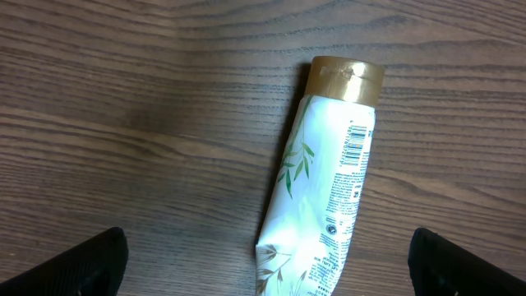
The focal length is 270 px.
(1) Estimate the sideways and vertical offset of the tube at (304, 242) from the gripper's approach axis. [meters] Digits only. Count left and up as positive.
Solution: (-0.029, -0.073)
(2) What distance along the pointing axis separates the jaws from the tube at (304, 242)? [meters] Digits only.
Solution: 0.072
